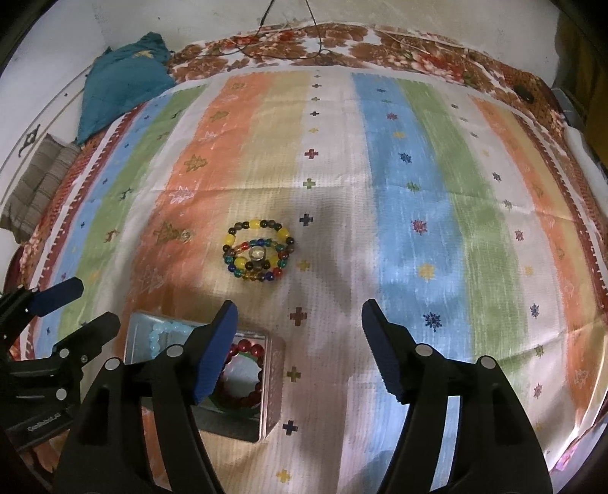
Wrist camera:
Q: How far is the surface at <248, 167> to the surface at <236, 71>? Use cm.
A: 42.4
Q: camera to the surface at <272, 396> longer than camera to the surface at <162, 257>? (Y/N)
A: N.
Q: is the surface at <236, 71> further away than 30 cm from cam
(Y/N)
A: Y.
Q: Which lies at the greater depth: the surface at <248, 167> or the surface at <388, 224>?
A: surface at <248, 167>
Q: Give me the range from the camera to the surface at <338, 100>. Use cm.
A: 38.5
